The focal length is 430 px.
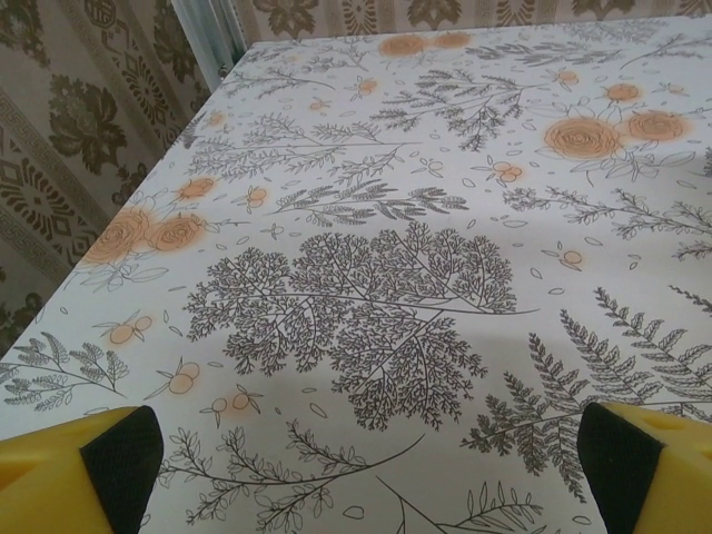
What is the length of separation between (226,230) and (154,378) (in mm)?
91

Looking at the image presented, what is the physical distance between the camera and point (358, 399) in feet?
0.558

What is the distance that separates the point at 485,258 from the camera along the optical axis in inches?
8.04

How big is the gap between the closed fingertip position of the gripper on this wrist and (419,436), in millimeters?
72

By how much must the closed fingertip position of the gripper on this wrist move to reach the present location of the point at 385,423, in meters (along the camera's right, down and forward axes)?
(0.008, 0.024, 0.069)

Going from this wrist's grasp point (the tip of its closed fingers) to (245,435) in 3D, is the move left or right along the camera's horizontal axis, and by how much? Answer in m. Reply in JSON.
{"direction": "left", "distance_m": 0.046}

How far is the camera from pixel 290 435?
165mm

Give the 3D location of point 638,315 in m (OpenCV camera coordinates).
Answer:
(0.113, 0.019, 0.174)

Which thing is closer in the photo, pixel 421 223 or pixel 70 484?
pixel 70 484

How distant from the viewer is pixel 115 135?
34.7 centimetres

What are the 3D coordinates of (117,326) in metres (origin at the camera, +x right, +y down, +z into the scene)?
(-0.120, 0.029, 0.213)

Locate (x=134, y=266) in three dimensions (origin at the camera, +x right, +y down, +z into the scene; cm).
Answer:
(-12.5, -0.1, 23.9)

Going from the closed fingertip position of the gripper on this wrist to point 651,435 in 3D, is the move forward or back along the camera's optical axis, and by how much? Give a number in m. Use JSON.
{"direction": "back", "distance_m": 0.022}

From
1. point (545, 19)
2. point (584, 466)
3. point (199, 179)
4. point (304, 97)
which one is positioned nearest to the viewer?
point (584, 466)

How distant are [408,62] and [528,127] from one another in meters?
0.126

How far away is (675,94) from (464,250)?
18.1 cm

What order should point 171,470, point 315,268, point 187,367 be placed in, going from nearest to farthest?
point 171,470 → point 187,367 → point 315,268

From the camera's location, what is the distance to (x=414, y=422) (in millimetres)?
161

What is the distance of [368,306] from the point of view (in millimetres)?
198

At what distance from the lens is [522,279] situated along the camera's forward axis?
193 mm

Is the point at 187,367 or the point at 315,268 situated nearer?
the point at 187,367

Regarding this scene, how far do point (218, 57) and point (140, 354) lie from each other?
1.161 feet

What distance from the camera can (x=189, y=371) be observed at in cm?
19.1

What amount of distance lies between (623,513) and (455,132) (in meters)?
0.233

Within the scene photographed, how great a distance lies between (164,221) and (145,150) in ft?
0.511

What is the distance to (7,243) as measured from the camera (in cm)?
27.4

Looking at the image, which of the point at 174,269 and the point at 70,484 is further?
the point at 174,269
